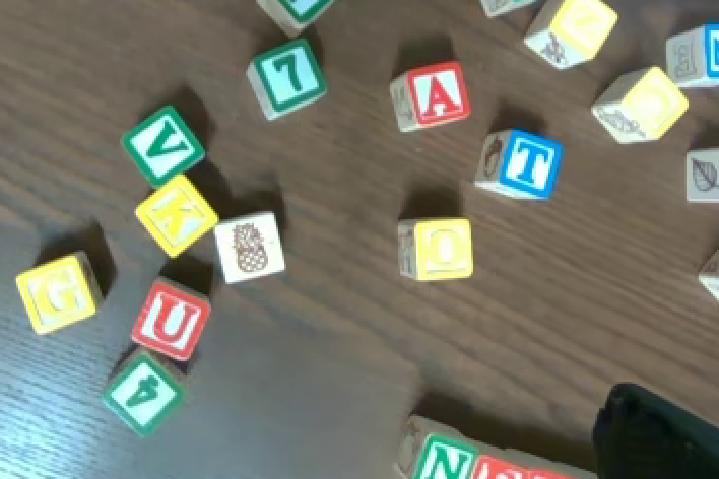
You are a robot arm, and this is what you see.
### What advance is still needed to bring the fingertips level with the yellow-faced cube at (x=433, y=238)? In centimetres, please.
approximately 22.1 centimetres

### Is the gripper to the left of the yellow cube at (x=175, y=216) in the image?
no

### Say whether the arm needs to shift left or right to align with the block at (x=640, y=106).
right

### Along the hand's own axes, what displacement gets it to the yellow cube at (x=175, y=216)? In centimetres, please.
4.7 centimetres left; 8.0 centimetres down; 21.1 centimetres forward

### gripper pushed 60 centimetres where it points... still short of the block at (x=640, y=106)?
no

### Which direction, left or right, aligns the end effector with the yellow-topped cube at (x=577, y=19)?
right

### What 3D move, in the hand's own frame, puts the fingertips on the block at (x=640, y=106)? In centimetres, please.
19.8 centimetres right; 4.3 centimetres down; 26.7 centimetres forward

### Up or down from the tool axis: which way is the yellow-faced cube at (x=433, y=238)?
down

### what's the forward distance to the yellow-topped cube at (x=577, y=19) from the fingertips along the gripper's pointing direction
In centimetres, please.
approximately 28.4 centimetres

